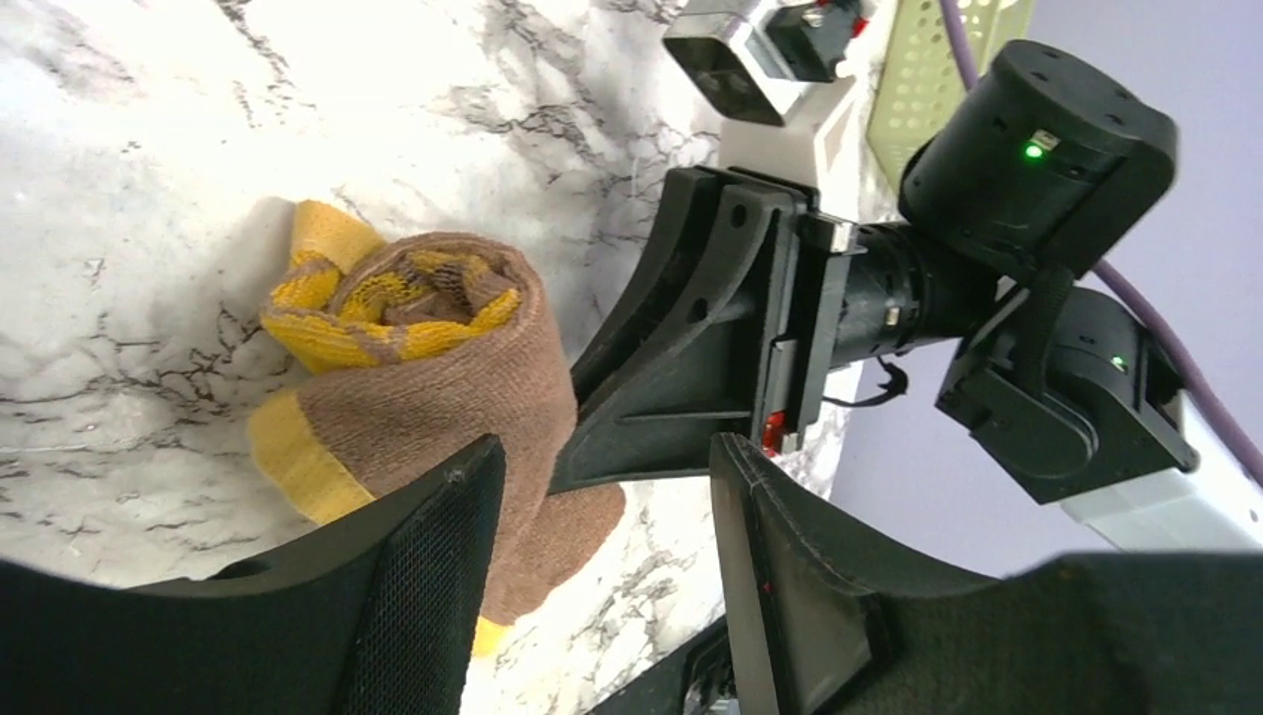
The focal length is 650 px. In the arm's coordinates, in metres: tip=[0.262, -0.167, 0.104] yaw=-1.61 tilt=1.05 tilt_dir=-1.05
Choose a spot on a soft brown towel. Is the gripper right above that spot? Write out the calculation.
Soft brown towel: at (432, 416)
Where the gripper would land: (490, 405)
Error right in the image ≈ -0.014 m
Error up in the image ≈ 0.002 m
Image right, in the arm's axes = (cos(yaw), sin(yaw)) = (cos(-1.61), sin(-1.61)) = (-0.039, -0.999)
Image up, in the arm's axes = (-sin(yaw), cos(yaw)) = (0.999, -0.039)
Move = error right · image right + error up · image up = -0.014 · (-0.039, -0.999) + 0.002 · (0.999, -0.039) = (0.003, 0.014) m
Goal = tip + move = (0.262, -0.167) + (0.003, 0.014) = (0.265, -0.153) m
Length of the move = √(0.003² + 0.014²) = 0.014 m
Lined up (within 0.02 m)? 0.014 < 0.02, so yes
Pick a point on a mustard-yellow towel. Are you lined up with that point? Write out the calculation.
Mustard-yellow towel: at (322, 335)
Where the gripper would land: (490, 405)
Error right in the image ≈ -0.026 m
Error up in the image ≈ 0.022 m
Image right, in the arm's axes = (cos(yaw), sin(yaw)) = (cos(-1.61), sin(-1.61)) = (-0.039, -0.999)
Image up, in the arm's axes = (-sin(yaw), cos(yaw)) = (0.999, -0.039)
Move = error right · image right + error up · image up = -0.026 · (-0.039, -0.999) + 0.022 · (0.999, -0.039) = (0.023, 0.025) m
Goal = tip + move = (0.262, -0.167) + (0.023, 0.025) = (0.285, -0.142) m
Length of the move = √(0.023² + 0.025²) = 0.034 m
Lined up (within 0.02 m)? 0.034 ≥ 0.02, so no
